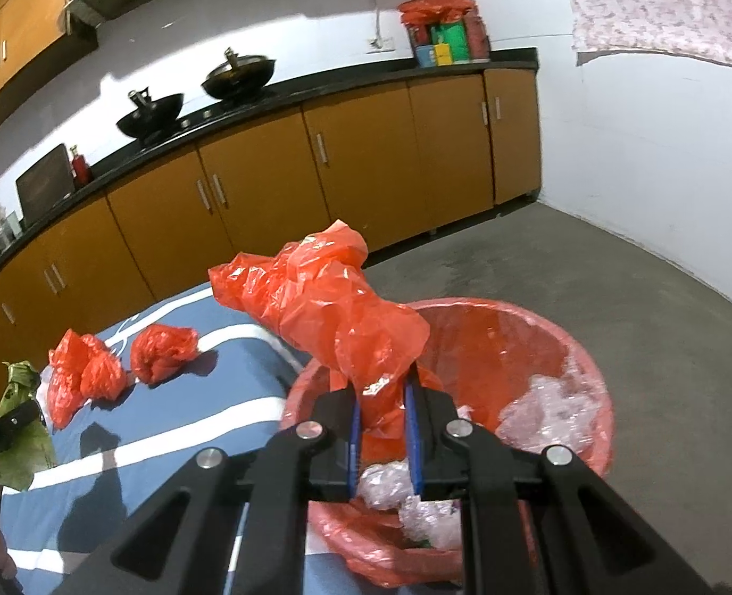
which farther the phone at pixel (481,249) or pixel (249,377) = phone not found
crumpled red bag visible = Y
measured depth of pixel (403,30) = 133.7 cm
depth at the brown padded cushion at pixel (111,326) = not in the image
